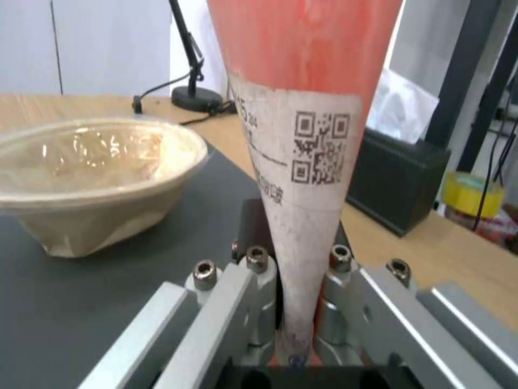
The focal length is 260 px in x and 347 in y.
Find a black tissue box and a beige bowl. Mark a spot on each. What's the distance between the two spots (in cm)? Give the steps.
Black tissue box: at (396, 179), depth ≈ 37.0 cm
Beige bowl: at (87, 182), depth ≈ 27.8 cm
Gap across the image ≈ 38.0 cm
Depth gap = 37.0 - 27.8 = 9.2 cm
Straight-line distance = √(gap across the image² + depth gap²) = √(38.0² + 9.2²) = 39.1 cm
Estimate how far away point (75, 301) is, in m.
0.193
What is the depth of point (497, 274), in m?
0.307
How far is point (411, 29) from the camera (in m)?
0.533
